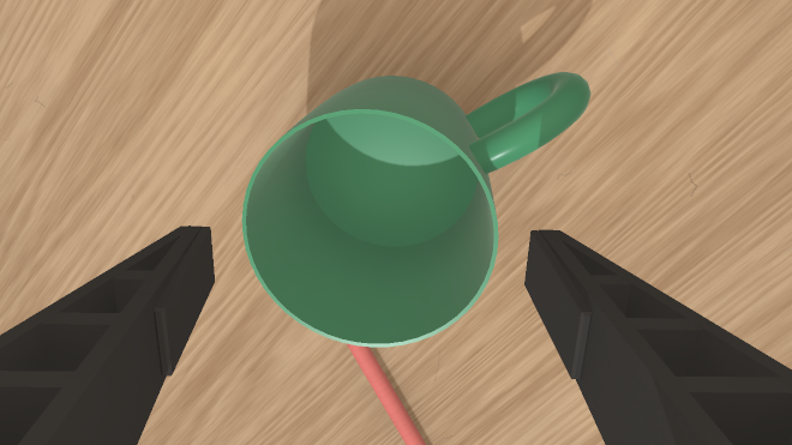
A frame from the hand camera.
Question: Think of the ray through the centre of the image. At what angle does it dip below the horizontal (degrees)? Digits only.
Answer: 66

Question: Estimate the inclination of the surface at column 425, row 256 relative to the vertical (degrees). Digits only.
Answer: 3

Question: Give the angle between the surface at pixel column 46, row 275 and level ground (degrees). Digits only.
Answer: 0

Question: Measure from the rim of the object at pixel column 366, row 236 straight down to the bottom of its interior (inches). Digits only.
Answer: 2.5

